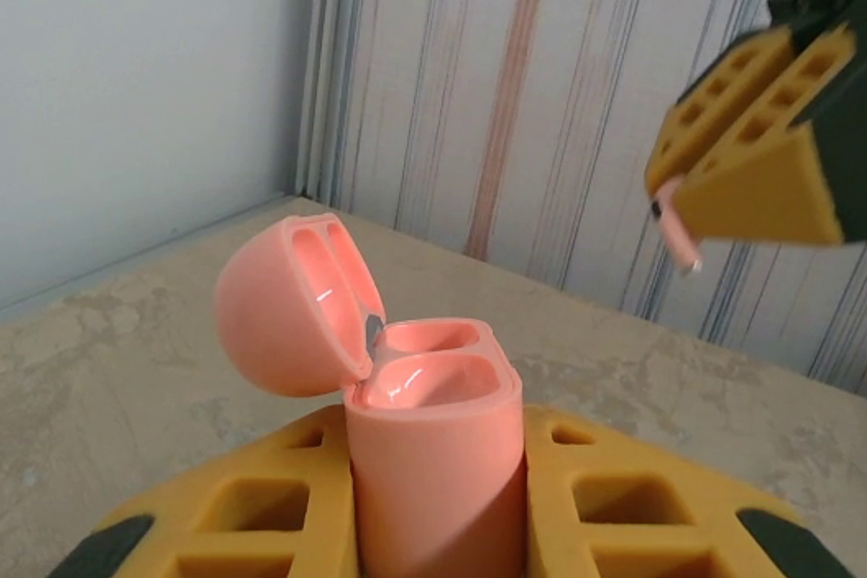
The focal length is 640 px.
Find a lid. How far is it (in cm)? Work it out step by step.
Position in the image: (299, 314)
Opposite edges: (259, 235), (336, 388)
Size in pixels = √((336 − 259)² + (388 − 235)²) = 171 px
Actual size ≈ 1.9 cm
Depth = focal length × actual size ÷ size in pixels = 640 × 1.9 ÷ 171 = 7.1 cm
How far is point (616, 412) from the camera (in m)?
0.528
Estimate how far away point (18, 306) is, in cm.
60.4
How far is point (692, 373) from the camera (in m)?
0.604
